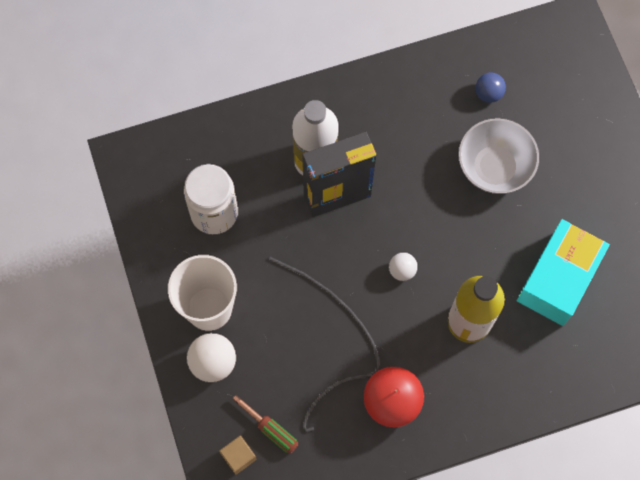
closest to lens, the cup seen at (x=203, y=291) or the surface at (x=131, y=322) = the cup seen at (x=203, y=291)
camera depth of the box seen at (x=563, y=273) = 170 cm
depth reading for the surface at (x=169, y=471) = 232 cm
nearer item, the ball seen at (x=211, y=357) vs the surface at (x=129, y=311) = the ball seen at (x=211, y=357)
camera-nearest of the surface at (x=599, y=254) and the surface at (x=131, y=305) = the surface at (x=599, y=254)
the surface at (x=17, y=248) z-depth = 246 cm
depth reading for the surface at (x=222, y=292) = 175 cm
